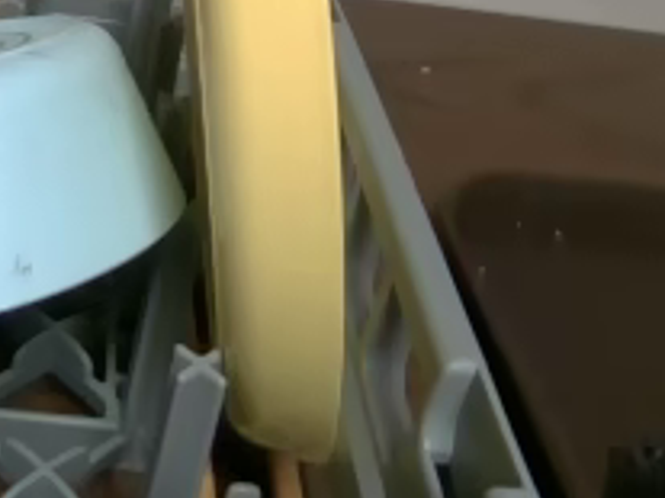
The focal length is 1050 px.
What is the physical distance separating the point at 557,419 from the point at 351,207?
12.1 centimetres

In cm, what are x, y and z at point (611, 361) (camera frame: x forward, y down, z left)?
(40.5, 3.8, -9.6)

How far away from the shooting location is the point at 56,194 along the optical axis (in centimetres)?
21.0

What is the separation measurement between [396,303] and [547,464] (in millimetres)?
114

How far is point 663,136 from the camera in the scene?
1.866ft

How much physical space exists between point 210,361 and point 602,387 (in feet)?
0.686

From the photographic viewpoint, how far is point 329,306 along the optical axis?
0.205 meters

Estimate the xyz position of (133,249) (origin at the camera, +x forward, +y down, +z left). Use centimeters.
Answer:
(22.4, 0.0, 4.3)

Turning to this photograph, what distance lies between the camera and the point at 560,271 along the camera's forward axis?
444 millimetres

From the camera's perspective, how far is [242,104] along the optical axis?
18.8 centimetres

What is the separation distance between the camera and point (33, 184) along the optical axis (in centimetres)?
20.7

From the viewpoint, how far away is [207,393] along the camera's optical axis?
21.7 cm

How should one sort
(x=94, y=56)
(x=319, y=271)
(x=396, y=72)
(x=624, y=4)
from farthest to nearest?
(x=624, y=4) > (x=396, y=72) > (x=94, y=56) > (x=319, y=271)

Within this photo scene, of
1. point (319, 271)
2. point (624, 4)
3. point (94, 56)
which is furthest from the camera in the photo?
point (624, 4)

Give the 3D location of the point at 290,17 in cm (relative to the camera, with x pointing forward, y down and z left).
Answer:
(18.8, -4.2, 0.8)

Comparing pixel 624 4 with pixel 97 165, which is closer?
pixel 97 165

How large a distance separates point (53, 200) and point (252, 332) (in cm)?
4.8

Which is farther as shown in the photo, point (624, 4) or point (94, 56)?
point (624, 4)

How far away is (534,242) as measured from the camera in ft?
1.491

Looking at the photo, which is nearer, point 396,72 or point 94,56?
point 94,56

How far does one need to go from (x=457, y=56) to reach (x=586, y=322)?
219 mm

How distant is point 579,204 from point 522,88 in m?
0.120

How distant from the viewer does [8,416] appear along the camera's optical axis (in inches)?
11.34
